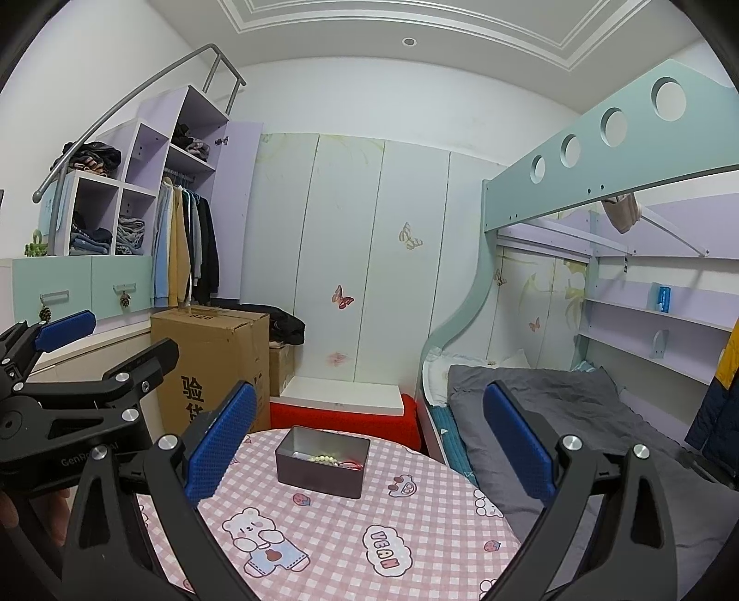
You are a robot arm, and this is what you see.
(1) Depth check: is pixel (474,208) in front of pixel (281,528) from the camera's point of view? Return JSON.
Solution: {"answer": false}
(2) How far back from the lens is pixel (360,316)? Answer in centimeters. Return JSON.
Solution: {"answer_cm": 160.2}
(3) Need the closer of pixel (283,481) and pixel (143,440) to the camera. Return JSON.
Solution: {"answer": "pixel (143,440)"}
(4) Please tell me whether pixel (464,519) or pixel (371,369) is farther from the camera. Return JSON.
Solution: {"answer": "pixel (371,369)"}
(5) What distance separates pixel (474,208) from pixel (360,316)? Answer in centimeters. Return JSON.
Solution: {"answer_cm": 91.2}
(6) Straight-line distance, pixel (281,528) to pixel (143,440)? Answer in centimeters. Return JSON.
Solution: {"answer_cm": 34.6}
